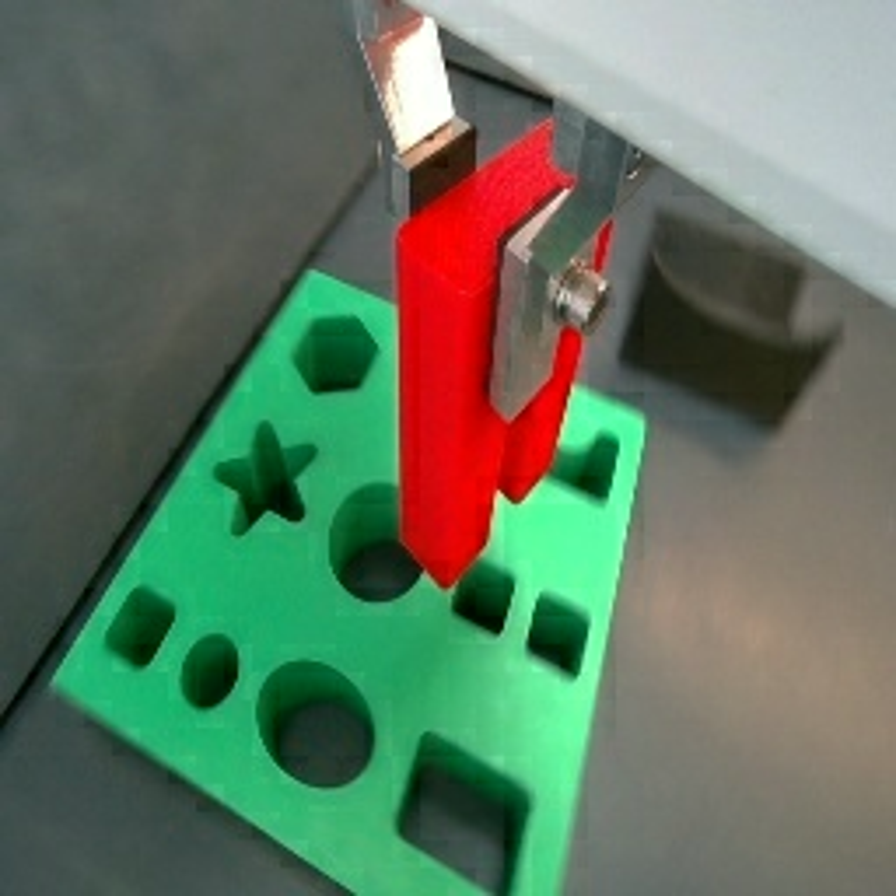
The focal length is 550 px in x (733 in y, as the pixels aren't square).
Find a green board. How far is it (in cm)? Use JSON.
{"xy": [257, 603], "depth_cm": 26.5}
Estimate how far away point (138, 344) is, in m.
0.341
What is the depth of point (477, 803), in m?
0.276
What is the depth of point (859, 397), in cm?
40.7
